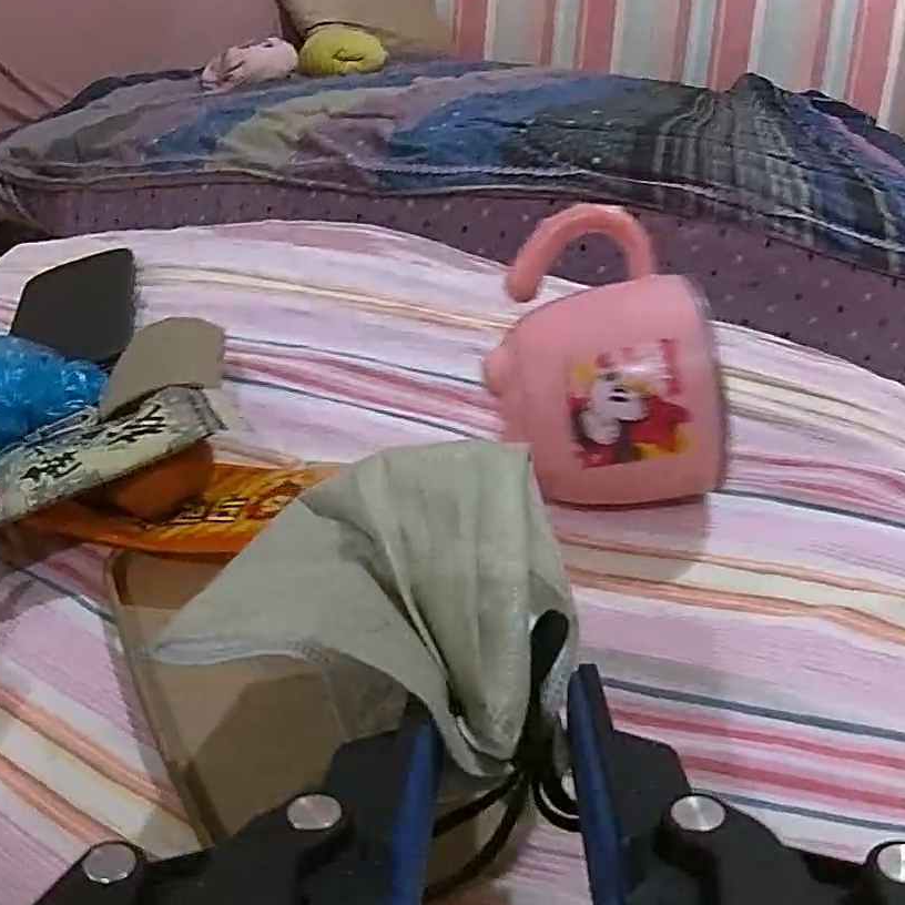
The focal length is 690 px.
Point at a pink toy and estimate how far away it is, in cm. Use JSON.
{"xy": [607, 380], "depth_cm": 19.9}
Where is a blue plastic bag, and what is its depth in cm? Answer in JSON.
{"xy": [9, 386], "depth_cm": 21.9}
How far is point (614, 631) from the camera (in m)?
0.191
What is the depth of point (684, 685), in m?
0.174
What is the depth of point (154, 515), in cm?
20.6
